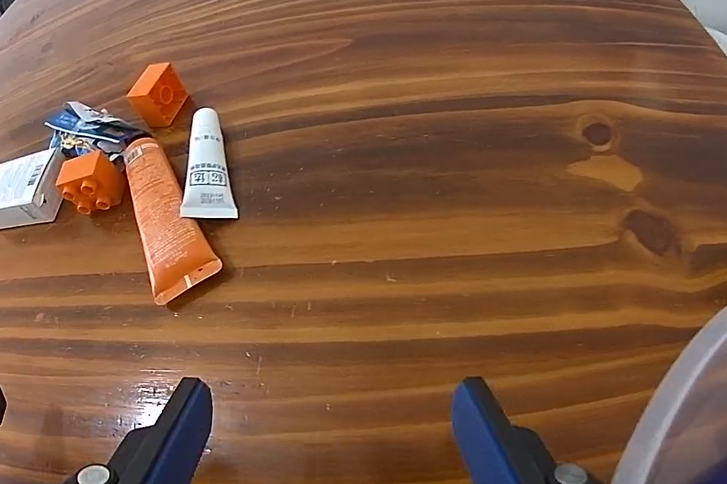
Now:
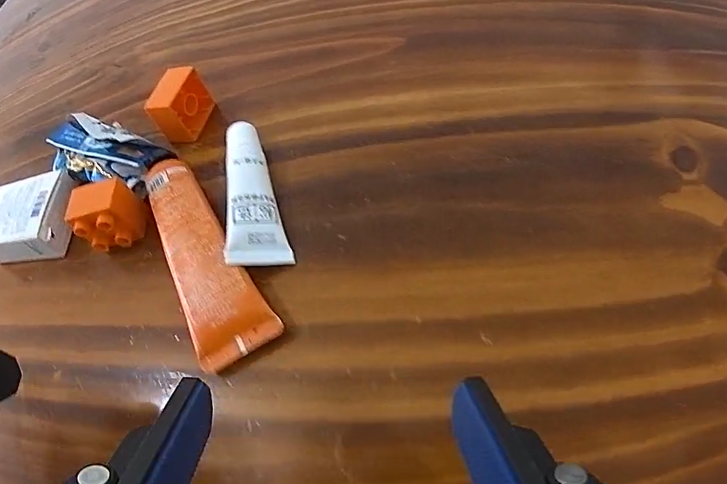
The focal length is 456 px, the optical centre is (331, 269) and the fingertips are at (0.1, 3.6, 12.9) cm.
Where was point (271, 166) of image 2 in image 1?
[227, 143]
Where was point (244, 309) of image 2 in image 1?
[192, 253]
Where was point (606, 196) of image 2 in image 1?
[514, 164]
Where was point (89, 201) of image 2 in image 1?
[76, 169]
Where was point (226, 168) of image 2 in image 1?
[189, 143]
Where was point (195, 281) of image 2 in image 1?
[156, 232]
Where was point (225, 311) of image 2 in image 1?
[177, 254]
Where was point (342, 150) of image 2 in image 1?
[286, 130]
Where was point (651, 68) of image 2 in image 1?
[577, 58]
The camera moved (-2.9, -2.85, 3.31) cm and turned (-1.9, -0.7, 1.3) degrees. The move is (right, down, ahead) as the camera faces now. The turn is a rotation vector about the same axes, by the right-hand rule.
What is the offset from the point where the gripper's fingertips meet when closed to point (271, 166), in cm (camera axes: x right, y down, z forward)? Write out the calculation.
Match in image 1: (227, 143)
Lens distortion: too large to triangulate
Depth ≈ 21.7 cm
Right of the camera = (x - centre x) * depth / focal length = (271 - 331) * 21.7 / 456 = -2.9 cm
Down from the camera = (y - centre y) * depth / focal length = (166 - 269) * 21.7 / 456 = -4.9 cm
From the fingertips = (right, down, depth) - fingertips = (-2.9, -4.9, 21.7) - (0.1, 3.6, 12.9) = (-3.0, -8.5, 8.8) cm
If I closed now, would that point be between the fingertips? no
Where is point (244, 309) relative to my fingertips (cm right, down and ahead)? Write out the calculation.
Match in image 1: (192, 253)
Lens distortion: small
Corrected for the turn = (192, 253) rotated by (1.9, 0.7, -1.3) degrees = (197, 241)
Parallax in y = 241 - 309 = -68 px
Pixels from centre = 241 - 269 = -28 px
Depth = (focal length * move down - pixels from centre * move ahead) / parallax = (456 * (-2.85) - (-28) * 3.31) / (-68) = (-1299.6 - (-92.68)) / (-68) = -1206.92 / (-68) = 17.7 cm
Right of the camera = (x - centre x) * depth / focal length = (244 - 331) * 17.7 / 456 = -3.4 cm
Down from the camera = (y - centre y) * depth / focal length = (309 - 269) * 17.7 / 456 = 1.6 cm
From the fingertips = (right, down, depth) - fingertips = (-3.4, 1.6, 17.7) - (0.1, 3.6, 12.9) = (-3.5, -2.0, 4.8) cm
If I closed now, would that point be between the fingertips? no
